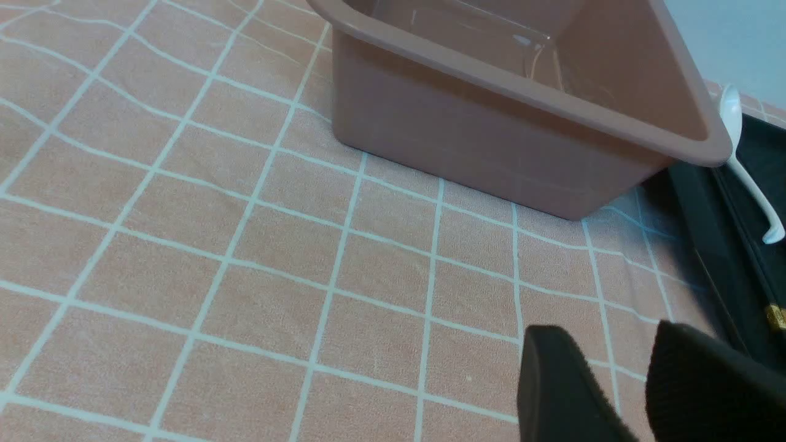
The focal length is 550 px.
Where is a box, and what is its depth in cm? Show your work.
Location: (468, 141)
Opposite edges: (333, 110), (717, 110)
Span in the image = 717 - 333 = 384 px
Actual span ≈ 20.7 cm
Depth = focal length × actual span / span in the image = 550 × 20.7 / 384 = 29.6 cm
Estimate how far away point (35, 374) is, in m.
0.187
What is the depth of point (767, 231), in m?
0.401
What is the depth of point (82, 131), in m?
0.260
